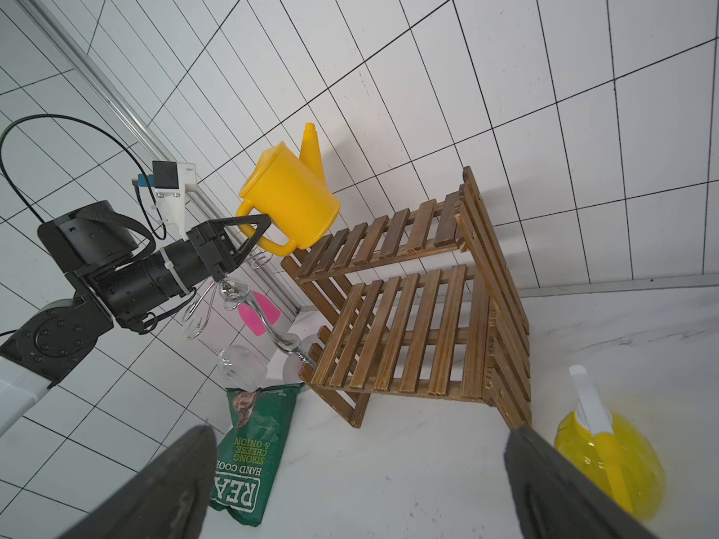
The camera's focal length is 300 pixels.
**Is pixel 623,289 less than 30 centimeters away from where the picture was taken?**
no

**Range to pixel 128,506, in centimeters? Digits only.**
6.4

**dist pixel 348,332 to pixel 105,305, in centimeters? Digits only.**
34.1

